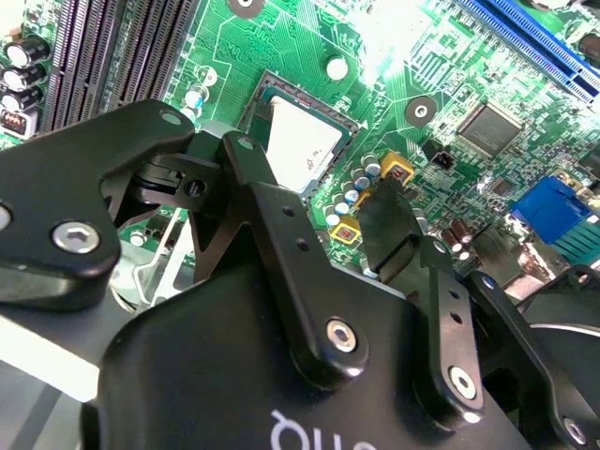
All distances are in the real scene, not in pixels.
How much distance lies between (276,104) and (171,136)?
0.05 meters

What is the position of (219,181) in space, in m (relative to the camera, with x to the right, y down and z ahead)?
(-0.023, -0.013, 0.111)

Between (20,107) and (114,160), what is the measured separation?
0.08 m

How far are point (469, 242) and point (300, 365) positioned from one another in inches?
5.62

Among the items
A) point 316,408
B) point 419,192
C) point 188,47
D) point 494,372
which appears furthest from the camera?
point 419,192

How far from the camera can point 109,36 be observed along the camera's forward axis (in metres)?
0.12

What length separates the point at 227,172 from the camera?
10.8 cm

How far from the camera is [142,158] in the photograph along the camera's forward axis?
89 millimetres

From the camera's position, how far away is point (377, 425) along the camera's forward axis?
0.209 ft

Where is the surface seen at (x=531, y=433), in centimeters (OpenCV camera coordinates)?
(5.7, 5.1, 9.0)

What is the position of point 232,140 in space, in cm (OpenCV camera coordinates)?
(-2.0, -2.6, 11.4)

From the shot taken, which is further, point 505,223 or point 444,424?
point 505,223

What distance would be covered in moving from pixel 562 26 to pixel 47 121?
0.19m

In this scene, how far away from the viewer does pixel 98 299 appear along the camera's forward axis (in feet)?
0.21

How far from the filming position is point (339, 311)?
0.07m

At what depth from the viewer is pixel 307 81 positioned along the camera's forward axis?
137 mm

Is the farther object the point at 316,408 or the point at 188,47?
the point at 188,47

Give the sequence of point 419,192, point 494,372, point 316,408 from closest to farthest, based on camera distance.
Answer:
point 316,408
point 494,372
point 419,192

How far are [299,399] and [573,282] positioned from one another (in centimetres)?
11.1

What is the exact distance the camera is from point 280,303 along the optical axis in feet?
0.24

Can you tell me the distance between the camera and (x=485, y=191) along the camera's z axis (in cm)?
16.7
